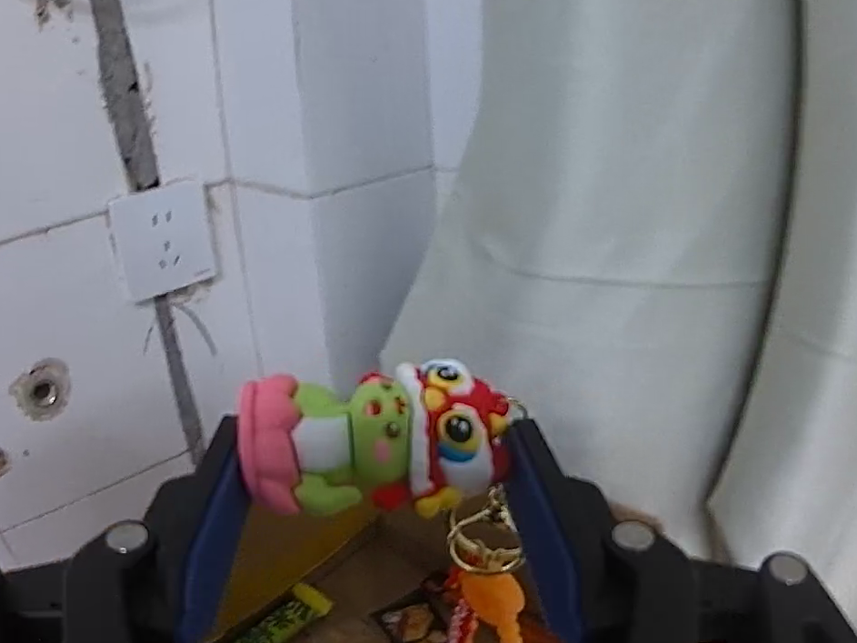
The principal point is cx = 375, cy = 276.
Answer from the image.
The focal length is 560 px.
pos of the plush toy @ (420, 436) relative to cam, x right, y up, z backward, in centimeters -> 0.8, -2.9, -10.4
